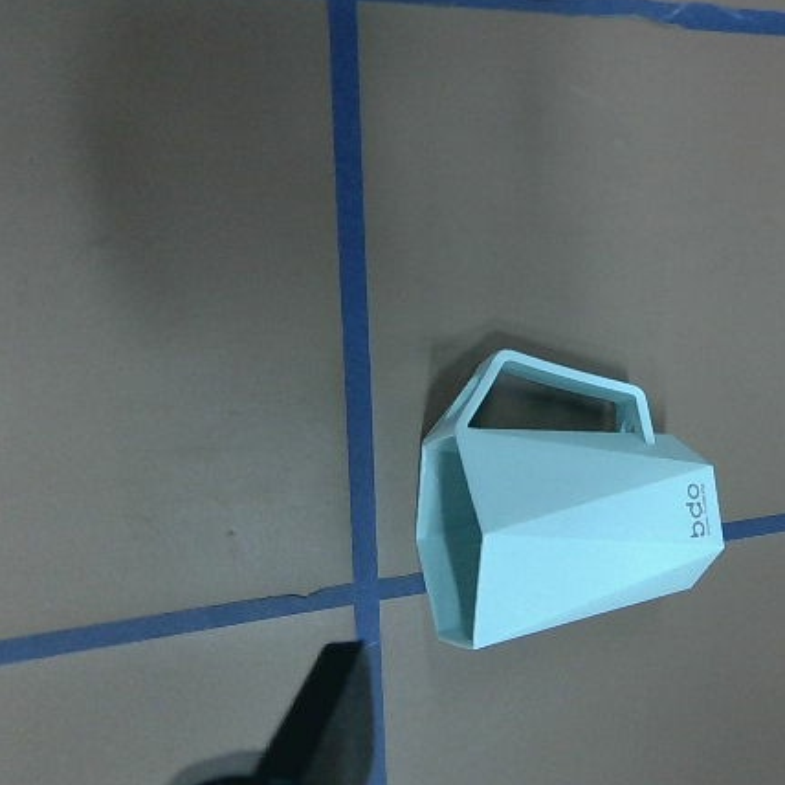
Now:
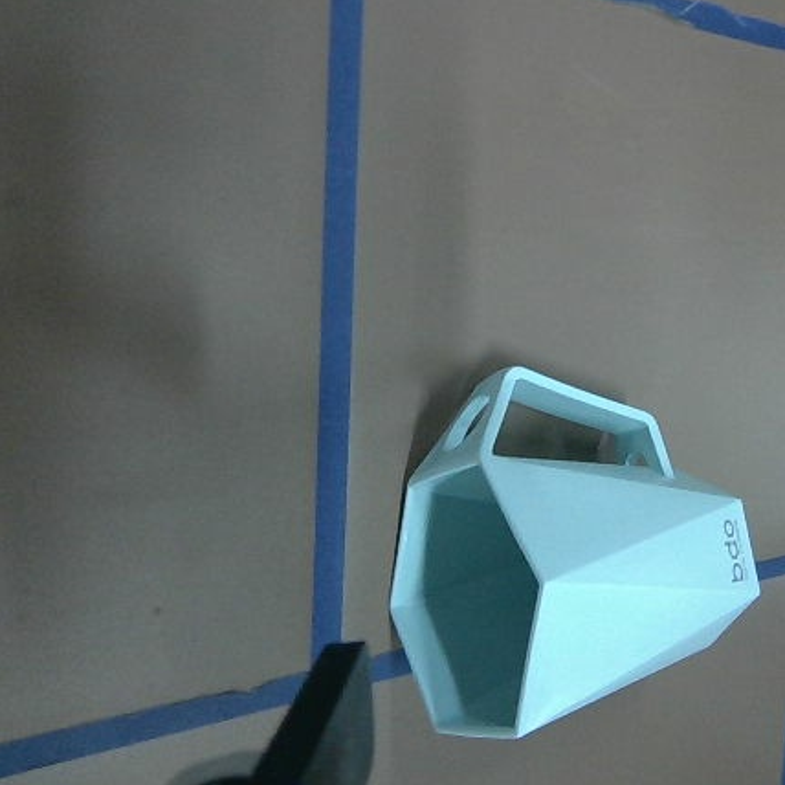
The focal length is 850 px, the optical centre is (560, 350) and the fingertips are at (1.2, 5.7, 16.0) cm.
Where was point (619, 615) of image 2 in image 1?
[562, 561]
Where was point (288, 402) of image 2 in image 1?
[320, 380]
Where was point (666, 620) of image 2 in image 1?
[616, 567]
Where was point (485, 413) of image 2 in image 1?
[469, 391]
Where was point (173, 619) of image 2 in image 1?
[243, 539]
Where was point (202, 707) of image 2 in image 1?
[271, 604]
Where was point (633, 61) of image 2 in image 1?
[620, 68]
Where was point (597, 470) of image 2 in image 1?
[573, 439]
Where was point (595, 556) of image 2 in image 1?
[538, 514]
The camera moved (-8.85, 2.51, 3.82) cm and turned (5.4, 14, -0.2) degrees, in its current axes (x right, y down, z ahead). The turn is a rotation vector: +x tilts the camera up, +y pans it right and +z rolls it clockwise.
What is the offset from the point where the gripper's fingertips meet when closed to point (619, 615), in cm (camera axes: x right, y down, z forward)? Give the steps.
In image 1: (562, 561)
Lens distortion: small
Corrected for the turn = (562, 561) rotated by (-5.4, -14, 0.2) degrees = (346, 656)
Disparity in x = 346 - 619 = -273 px
Pixels from centre = 346 - 560 = -214 px
Depth = (focal length * move right - pixels from centre * move ahead) / disparity = (850 * (-8.85) - (-214) * 3.82) / (-273) = (-7522.5 - (-817.48)) / (-273) = -6705.02 / (-273) = 24.6 cm
Right of the camera = (x - centre x) * depth / focal length = (619 - 560) * 24.6 / 850 = 1.7 cm
Down from the camera = (y - centre y) * depth / focal length = (615 - 350) * 24.6 / 850 = 7.7 cm
Offset = (right, down, depth) - fingertips = (1.7, 7.7, 24.6) - (1.2, 5.7, 16.0) = (0.5, 2.0, 8.6) cm
Between the fingers? no
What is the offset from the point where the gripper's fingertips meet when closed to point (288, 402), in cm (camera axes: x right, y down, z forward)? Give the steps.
In image 1: (320, 380)
Lens distortion: small
Corrected for the turn = (320, 380) rotated by (-5.4, -14, 0.2) degrees = (70, 468)
Disparity in x = 70 - 288 = -218 px
Pixels from centre = 70 - 560 = -490 px
Depth = (focal length * move right - pixels from centre * move ahead) / disparity = (850 * (-8.85) - (-490) * 3.82) / (-218) = (-7522.5 - (-1871.8)) / (-218) = -5650.7 / (-218) = 25.9 cm
Right of the camera = (x - centre x) * depth / focal length = (288 - 560) * 25.9 / 850 = -8.3 cm
Down from the camera = (y - centre y) * depth / focal length = (402 - 350) * 25.9 / 850 = 1.6 cm
Offset = (right, down, depth) - fingertips = (-8.3, 1.6, 25.9) - (1.2, 5.7, 16.0) = (-9.5, -4.1, 9.9) cm
Between the fingers? no
